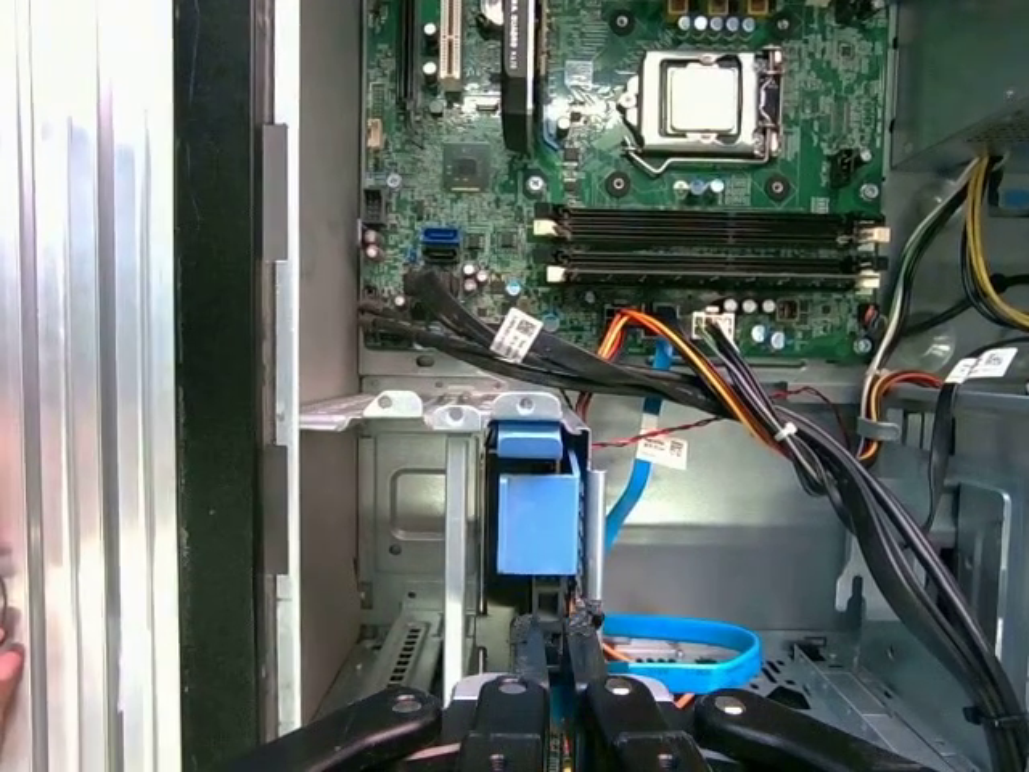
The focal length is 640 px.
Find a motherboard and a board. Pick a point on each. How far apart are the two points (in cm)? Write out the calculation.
Motherboard: at (584, 160), depth ≈ 29.6 cm
Board: at (833, 81), depth ≈ 29.4 cm
Difference across the image ≈ 12.2 cm
Depth difference = 29.6 − 29.4 = 0.2 cm
Straight-line distance = √(difference across the image² + depth difference²) = √(12.2² + 0.2²) = 12.2 cm
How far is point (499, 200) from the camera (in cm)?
29.7
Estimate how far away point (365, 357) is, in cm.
30.9
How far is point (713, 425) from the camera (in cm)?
32.2
